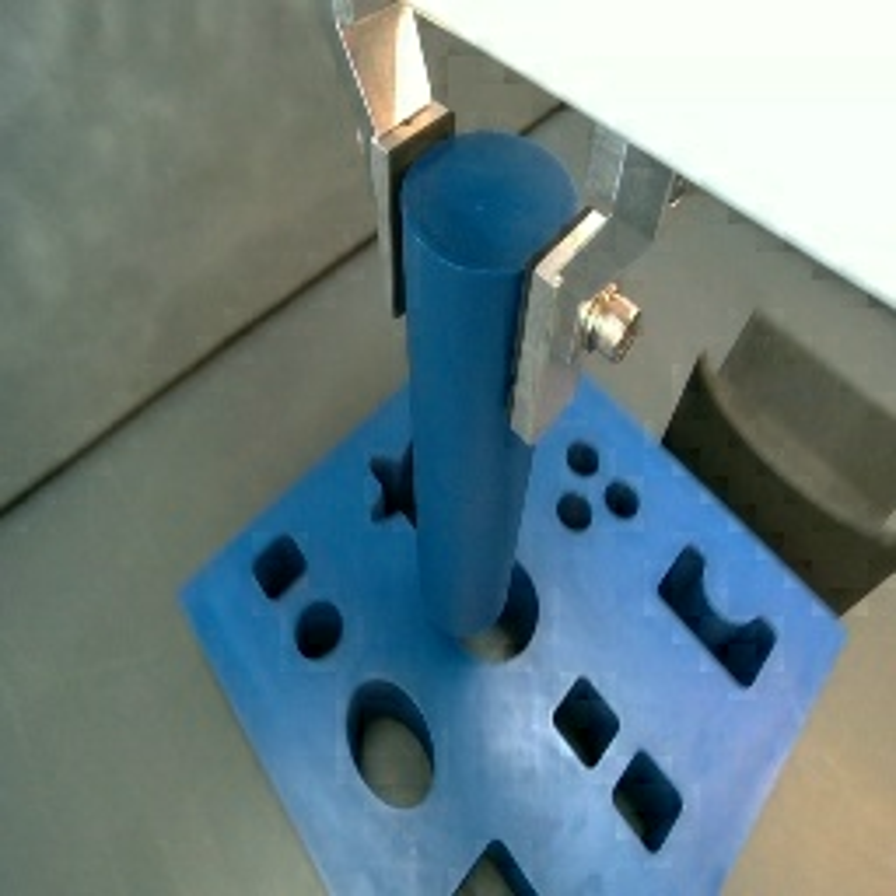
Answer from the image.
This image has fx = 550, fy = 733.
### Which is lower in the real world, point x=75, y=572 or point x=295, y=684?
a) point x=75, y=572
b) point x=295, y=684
a) point x=75, y=572

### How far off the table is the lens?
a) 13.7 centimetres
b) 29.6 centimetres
b) 29.6 centimetres

